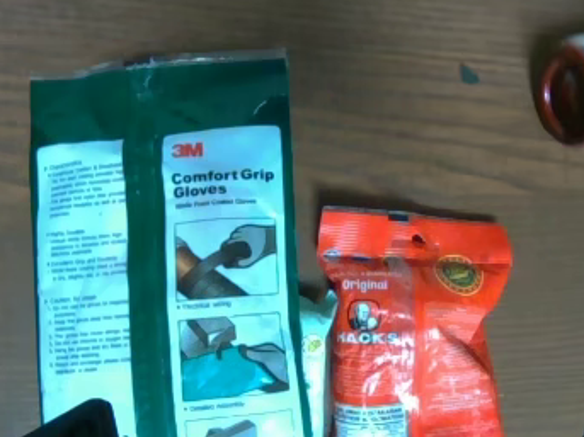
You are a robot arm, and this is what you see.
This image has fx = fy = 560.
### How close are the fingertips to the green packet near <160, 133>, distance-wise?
0.227 m away.

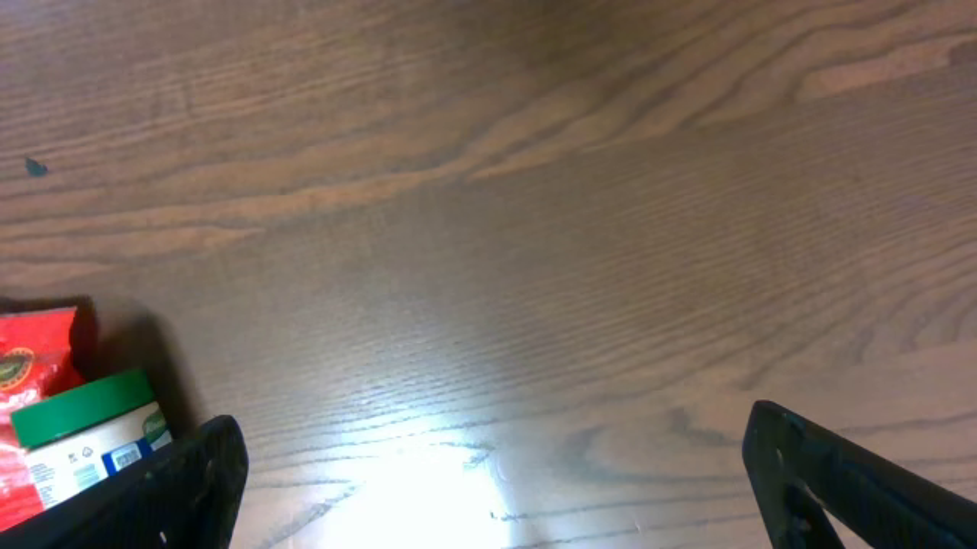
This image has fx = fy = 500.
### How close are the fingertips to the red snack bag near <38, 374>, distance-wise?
0.347 m away.

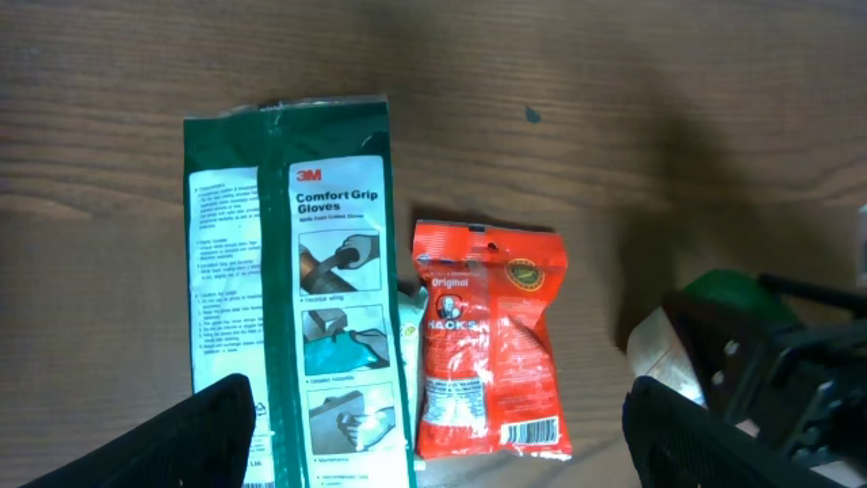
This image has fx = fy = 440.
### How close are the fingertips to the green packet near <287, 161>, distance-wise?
0.227 m away.

